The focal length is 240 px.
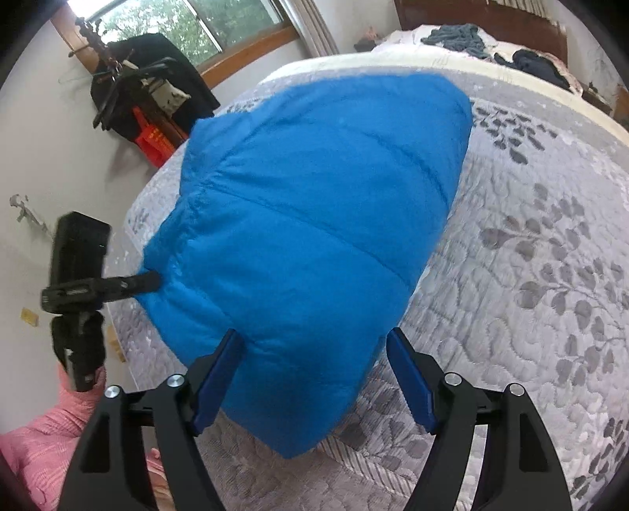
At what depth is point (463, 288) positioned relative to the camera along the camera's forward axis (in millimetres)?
151

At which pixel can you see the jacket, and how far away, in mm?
(322, 219), 125 mm

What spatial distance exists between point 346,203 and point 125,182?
146.5 cm

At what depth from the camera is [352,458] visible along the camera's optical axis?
126mm

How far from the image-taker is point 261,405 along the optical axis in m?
0.112

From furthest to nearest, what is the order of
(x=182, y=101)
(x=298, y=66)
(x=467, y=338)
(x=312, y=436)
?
(x=182, y=101) > (x=298, y=66) > (x=467, y=338) > (x=312, y=436)

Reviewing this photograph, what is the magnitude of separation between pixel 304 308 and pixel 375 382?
8.6cm

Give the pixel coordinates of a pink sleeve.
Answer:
[35,444]

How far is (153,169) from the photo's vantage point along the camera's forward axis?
107.8 centimetres

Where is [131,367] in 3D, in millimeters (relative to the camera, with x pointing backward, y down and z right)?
(-272, 161, -291)

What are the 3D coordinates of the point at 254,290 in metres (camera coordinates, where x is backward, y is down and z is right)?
(-0.118, 0.012, -0.031)

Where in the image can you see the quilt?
(530, 275)

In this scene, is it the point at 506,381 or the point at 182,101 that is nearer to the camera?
the point at 506,381

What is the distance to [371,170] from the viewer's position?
0.129 m

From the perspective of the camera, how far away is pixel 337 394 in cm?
10.7

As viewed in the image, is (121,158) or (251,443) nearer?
(251,443)

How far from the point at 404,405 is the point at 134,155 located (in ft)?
5.079

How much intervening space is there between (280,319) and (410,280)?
0.243ft

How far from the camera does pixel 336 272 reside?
0.117 meters

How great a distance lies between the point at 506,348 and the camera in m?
0.121
